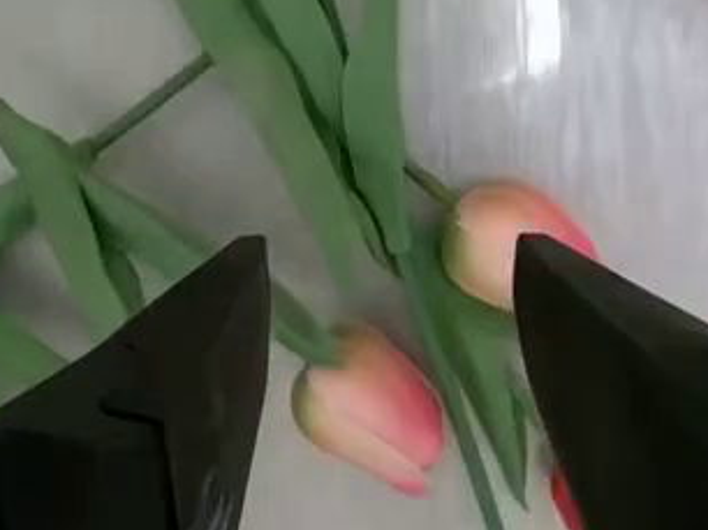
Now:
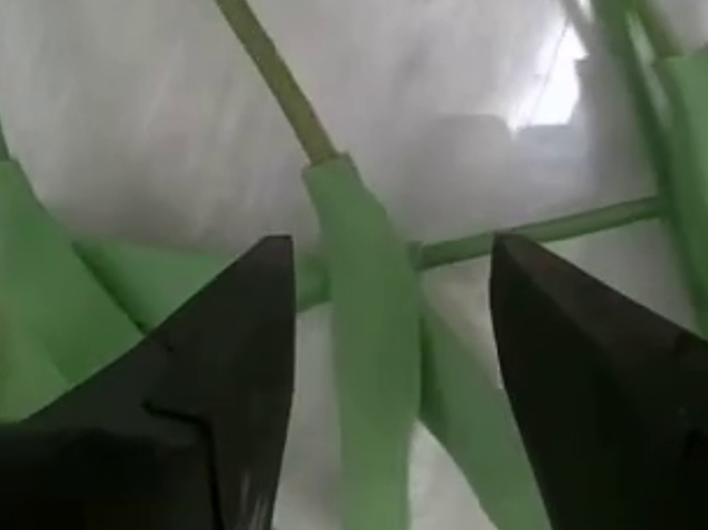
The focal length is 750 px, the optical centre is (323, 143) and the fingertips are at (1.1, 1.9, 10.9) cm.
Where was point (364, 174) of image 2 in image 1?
[15, 107]
